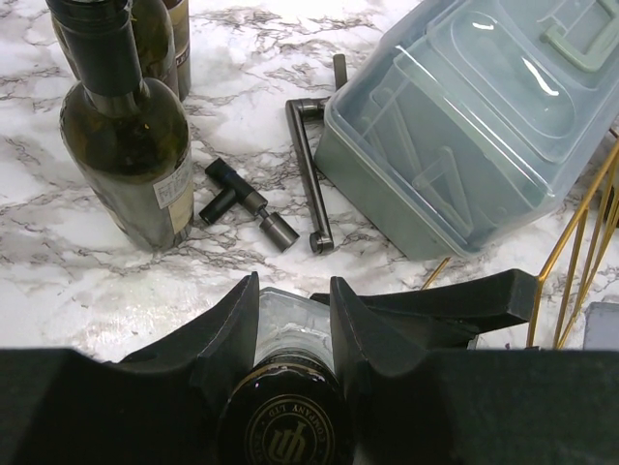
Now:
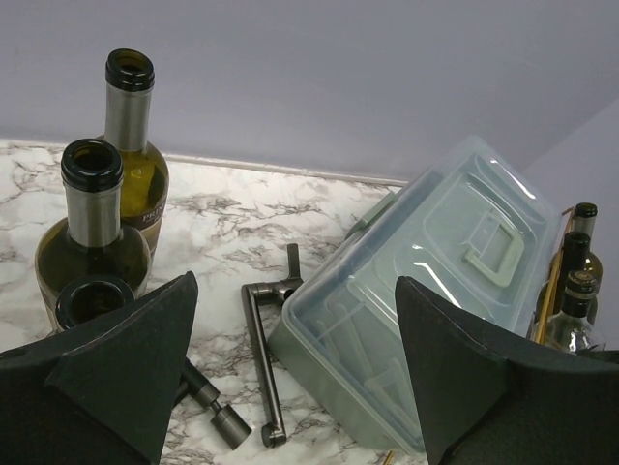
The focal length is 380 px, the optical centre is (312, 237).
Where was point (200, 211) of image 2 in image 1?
[237, 26]
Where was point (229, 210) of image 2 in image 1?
[269, 25]
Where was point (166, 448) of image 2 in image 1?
[221, 248]
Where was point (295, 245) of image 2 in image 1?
[342, 56]
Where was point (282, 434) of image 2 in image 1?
[330, 241]
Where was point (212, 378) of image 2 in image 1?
[259, 190]
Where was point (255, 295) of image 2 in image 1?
[300, 111]
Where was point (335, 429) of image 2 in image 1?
[383, 244]
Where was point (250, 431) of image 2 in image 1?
[297, 236]
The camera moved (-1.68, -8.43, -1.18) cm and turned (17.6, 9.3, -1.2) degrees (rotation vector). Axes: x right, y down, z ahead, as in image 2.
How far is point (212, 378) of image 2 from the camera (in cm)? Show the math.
Match in image 1: (259, 190)
Lens distortion: small
With the camera's turn undone = (259, 190) rotated by (-17.6, -9.3, 1.2) degrees = (193, 307)
Parallax in y = 307 − 378 = -71 px
Pixels from centre = 307 − 237 = 70 px
Depth = (focal length × move down − pixels from centre × move ahead) / parallax = (380 × (-8.43) − 70 × (-1.18)) / (-71) = (-3203.4 − (-82.6)) / (-71) = -3120.8 / (-71) = 44.0 cm
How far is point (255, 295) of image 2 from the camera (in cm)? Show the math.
Match in image 1: (300, 111)
Lens distortion: small
With the camera's turn undone = (300, 111) rotated by (-17.6, -9.3, 1.2) degrees = (241, 230)
Parallax in y = 230 − 295 = -65 px
Pixels from centre = 230 − 237 = -7 px
Depth = (focal length × move down − pixels from centre × move ahead) / parallax = (380 × (-8.43) − (-7) × (-1.18)) / (-65) = (-3203.4 − 8.26) / (-65) = -3211.66 / (-65) = 49.4 cm
